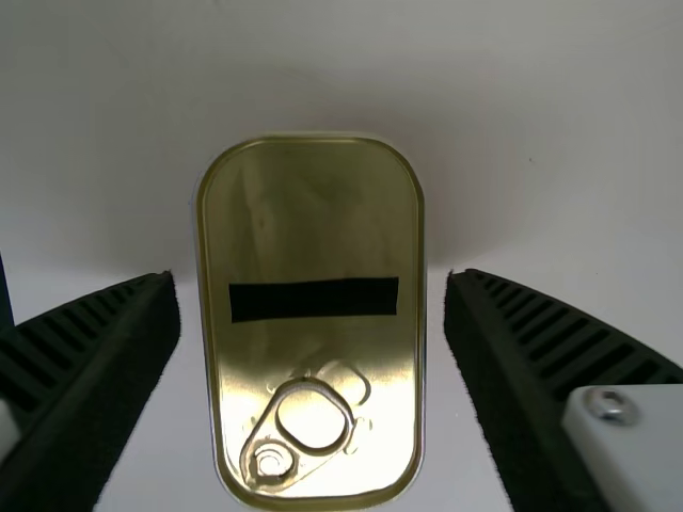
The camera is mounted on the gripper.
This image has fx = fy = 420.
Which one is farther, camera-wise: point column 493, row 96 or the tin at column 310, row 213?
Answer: point column 493, row 96
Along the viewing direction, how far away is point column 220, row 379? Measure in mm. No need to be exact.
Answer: approx. 111 mm
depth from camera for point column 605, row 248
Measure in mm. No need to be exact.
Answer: approx. 160 mm
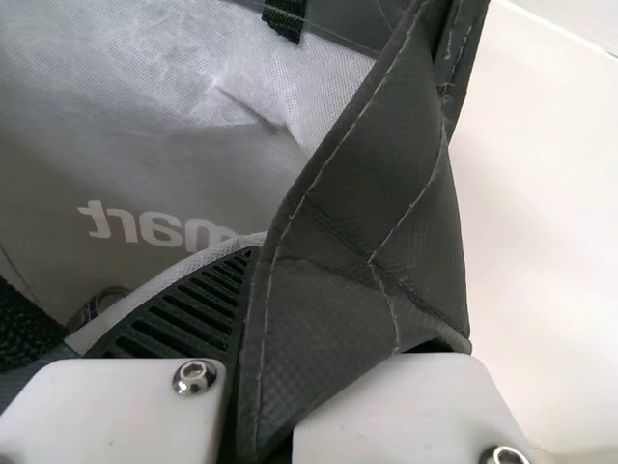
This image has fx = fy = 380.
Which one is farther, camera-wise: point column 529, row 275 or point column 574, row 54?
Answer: point column 529, row 275
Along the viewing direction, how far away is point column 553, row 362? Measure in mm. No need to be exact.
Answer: approx. 382 mm
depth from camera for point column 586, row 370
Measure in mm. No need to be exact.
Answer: approx. 373 mm
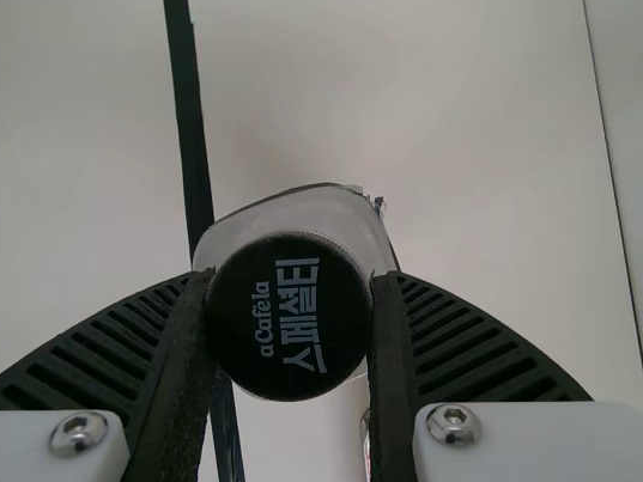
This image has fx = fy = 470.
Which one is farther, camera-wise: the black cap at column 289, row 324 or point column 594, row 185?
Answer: point column 594, row 185
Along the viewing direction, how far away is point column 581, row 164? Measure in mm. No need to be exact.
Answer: approx. 354 mm
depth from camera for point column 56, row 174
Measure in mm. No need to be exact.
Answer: approx. 341 mm
